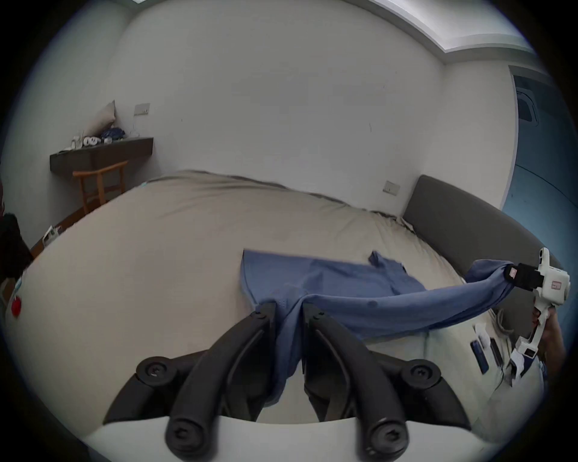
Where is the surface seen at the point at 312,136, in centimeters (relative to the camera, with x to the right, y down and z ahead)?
(16.2, -66.4, 107.1)

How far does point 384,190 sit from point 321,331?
1513 mm

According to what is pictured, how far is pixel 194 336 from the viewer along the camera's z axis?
22.8cm

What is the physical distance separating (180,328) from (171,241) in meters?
0.276

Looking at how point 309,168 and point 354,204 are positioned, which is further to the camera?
point 354,204

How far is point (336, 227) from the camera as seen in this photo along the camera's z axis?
81.2cm

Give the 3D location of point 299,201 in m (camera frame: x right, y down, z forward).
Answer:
(0.063, -0.188, 1.037)

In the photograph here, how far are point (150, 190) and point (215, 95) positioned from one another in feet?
2.591

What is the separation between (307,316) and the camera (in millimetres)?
92

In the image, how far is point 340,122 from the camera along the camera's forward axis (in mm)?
1025

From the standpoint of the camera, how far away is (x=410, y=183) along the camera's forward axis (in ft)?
4.168

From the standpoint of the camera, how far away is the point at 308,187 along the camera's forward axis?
1257 millimetres

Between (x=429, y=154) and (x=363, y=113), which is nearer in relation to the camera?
(x=363, y=113)

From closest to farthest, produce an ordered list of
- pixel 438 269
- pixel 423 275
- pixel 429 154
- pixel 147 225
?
pixel 147 225 < pixel 423 275 < pixel 438 269 < pixel 429 154

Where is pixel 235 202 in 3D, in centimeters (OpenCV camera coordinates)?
(-25.0, -13.6, 76.5)

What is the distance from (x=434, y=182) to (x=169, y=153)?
2.121m

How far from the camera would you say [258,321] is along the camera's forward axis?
0.286 ft

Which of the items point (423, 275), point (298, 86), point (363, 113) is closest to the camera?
point (423, 275)

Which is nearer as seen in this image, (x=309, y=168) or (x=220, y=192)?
(x=220, y=192)

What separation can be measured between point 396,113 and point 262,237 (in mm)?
1407

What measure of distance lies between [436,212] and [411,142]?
2.049ft

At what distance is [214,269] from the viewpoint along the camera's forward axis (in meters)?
0.379

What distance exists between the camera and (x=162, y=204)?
0.572 meters
